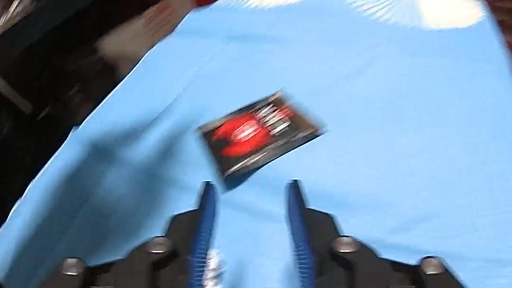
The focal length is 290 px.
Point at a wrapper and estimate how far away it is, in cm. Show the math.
Pixel: (260, 135)
Opposite edges: (214, 159), (299, 111)
Size in the image = √((299 − 214)² + (159 − 111)²) = 98 px
Actual size ≈ 8.3 cm
Depth = focal length × actual size ÷ size in the image = 290 × 8.3 ÷ 98 = 24.6 cm
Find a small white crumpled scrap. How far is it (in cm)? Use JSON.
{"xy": [214, 283], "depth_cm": 16.2}
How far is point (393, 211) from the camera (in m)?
0.169
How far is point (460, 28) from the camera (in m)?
0.328
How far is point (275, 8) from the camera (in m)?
0.441
